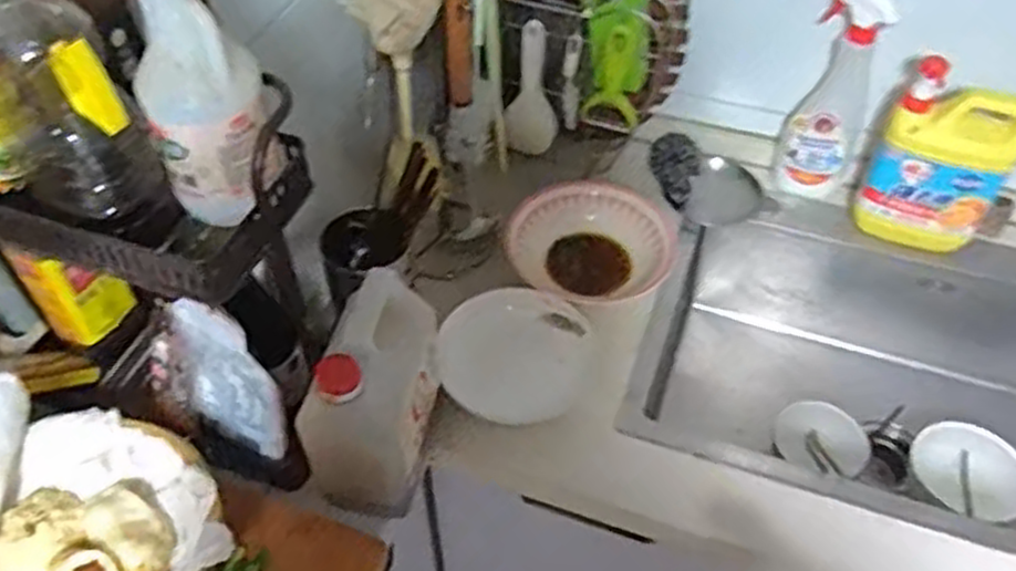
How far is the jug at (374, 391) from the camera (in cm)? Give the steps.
Endpoints: (394, 269), (346, 509)
Physical size ≈ 23.1 cm
Size in pixels = √((394 − 346)² + (509 − 269)²) = 245 px
Focal length ≈ 820 px
Depth = focal length × physical size / size in pixels = 820 × 23.1 / 245 = 77.3 cm
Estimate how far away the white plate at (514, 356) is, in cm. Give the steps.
Endpoints: (436, 356), (590, 356)
Physical size ≈ 18.0 cm
Size in pixels = 590 − 436 = 154 px
Depth = focal length × physical size / size in pixels = 820 × 18.0 / 154 = 95.8 cm
